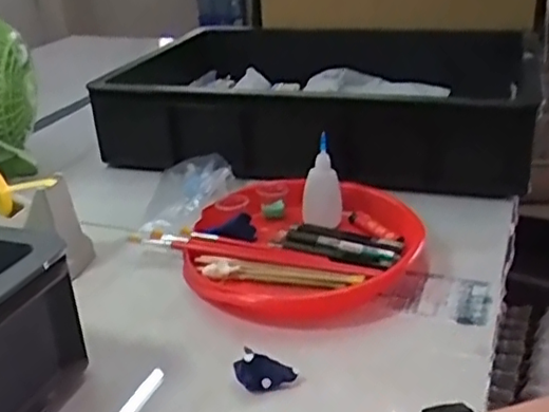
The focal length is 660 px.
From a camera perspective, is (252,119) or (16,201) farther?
(252,119)

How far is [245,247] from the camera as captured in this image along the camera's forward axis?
2.222ft

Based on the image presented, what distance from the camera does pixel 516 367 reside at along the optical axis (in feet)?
2.516

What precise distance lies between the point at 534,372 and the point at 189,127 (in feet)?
1.715

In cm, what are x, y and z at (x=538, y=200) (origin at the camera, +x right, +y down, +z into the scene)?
(101.2, -2.2, 250.4)

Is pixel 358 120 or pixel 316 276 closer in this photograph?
pixel 316 276

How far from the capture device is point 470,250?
703mm

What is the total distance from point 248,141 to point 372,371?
0.399 m

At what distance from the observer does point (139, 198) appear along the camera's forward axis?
0.907 meters

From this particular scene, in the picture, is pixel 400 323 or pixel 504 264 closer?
pixel 400 323

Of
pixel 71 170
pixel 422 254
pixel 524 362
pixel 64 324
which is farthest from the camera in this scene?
pixel 71 170

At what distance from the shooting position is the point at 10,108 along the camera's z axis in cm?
85.7

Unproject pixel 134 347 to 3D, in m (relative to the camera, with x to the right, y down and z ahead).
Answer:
(-0.118, 0.119, 0.559)

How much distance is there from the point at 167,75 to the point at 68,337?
0.700m

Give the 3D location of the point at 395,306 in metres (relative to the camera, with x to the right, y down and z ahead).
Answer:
(0.112, 0.093, 0.608)

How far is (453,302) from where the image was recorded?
24.02 inches

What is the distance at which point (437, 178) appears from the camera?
82.6 cm

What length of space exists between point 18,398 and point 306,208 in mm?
389

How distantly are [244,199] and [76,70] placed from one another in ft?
5.049

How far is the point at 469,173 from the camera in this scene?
0.783 metres

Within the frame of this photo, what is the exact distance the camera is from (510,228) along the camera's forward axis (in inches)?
29.53

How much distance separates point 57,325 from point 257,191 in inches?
12.10

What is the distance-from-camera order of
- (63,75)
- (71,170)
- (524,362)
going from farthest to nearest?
(63,75), (71,170), (524,362)
